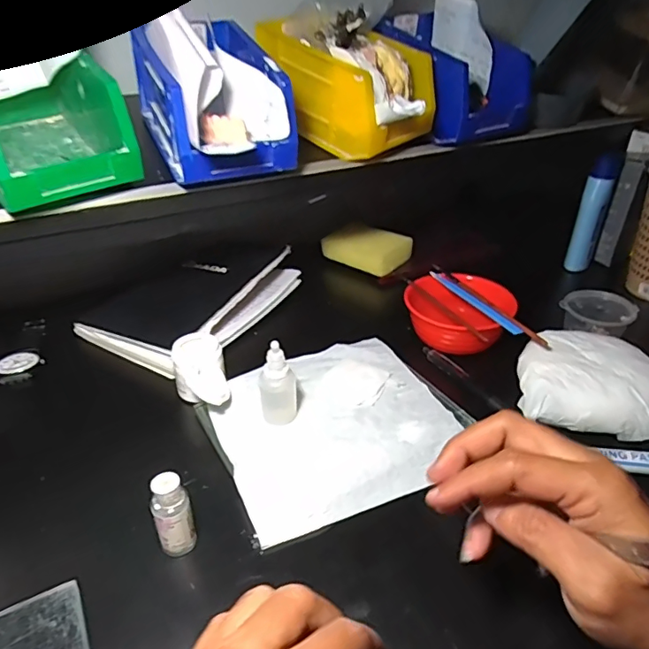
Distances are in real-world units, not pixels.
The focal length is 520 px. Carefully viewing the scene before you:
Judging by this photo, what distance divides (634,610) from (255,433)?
11.13 inches

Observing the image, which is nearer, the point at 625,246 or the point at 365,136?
the point at 365,136

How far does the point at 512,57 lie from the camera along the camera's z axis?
0.53 m

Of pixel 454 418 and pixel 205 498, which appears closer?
pixel 205 498

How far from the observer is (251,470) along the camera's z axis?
0.39 m

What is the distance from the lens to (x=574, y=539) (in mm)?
240

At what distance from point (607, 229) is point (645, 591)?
1.850 feet

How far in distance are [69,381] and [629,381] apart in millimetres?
519

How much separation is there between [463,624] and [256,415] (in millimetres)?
222

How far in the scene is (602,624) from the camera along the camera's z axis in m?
0.23

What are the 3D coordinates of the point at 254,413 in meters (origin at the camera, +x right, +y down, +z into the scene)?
(-0.061, 0.077, 0.448)

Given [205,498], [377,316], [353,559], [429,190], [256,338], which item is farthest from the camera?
[429,190]

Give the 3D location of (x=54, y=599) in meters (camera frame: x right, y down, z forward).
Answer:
(-0.165, 0.168, 0.315)

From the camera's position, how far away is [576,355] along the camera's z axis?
0.46 meters

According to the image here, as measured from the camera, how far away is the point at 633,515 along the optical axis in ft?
0.76

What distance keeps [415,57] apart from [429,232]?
264 mm

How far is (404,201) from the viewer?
2.326 ft

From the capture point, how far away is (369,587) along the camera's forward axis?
330 millimetres

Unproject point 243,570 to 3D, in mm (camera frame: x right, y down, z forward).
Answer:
(-53, 163, 341)

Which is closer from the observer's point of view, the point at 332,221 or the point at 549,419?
the point at 549,419

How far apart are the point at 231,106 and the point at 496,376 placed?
363 mm

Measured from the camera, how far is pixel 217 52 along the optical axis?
42.7 centimetres

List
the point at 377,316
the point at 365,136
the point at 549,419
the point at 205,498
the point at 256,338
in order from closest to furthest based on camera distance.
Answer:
the point at 205,498
the point at 549,419
the point at 365,136
the point at 256,338
the point at 377,316
